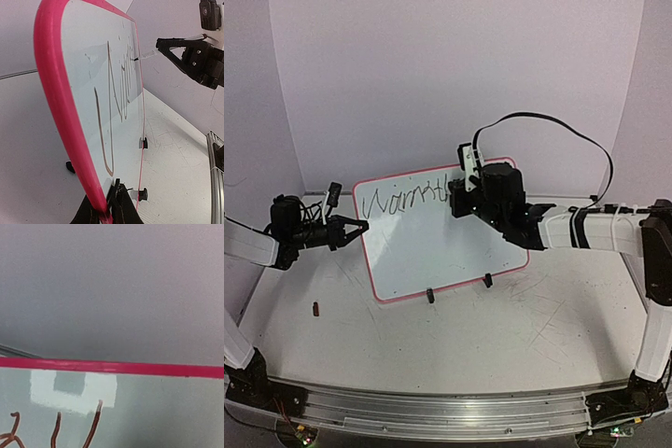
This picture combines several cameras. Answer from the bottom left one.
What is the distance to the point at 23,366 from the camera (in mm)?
138

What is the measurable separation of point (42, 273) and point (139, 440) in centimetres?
44.2

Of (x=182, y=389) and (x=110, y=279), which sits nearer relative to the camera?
(x=182, y=389)

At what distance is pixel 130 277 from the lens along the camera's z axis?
436 mm

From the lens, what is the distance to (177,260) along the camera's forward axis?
39.1 cm

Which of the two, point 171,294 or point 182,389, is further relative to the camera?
point 171,294

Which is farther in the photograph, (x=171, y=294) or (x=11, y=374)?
(x=171, y=294)

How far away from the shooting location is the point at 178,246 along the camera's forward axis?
1.246 feet

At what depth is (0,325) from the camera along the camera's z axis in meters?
0.638

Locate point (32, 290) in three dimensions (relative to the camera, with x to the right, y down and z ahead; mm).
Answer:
(-164, -97, 537)

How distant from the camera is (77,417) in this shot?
0.438 ft

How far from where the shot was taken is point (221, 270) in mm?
369

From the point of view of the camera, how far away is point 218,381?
0.129 m

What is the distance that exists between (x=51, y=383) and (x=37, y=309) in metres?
0.449

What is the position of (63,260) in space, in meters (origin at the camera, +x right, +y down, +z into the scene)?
(-0.086, -0.140, 0.472)

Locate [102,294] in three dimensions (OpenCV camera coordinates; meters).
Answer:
(-0.017, -0.075, 0.474)

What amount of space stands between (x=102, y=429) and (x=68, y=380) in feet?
0.102

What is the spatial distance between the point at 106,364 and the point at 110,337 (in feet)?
1.247

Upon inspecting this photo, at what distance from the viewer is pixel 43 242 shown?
0.467 meters

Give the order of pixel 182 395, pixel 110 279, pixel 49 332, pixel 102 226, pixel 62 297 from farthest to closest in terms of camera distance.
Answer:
pixel 49 332, pixel 62 297, pixel 110 279, pixel 102 226, pixel 182 395

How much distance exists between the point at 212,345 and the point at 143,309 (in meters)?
0.133

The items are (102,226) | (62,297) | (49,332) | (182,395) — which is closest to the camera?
(182,395)

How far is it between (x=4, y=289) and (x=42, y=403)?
1.633 ft
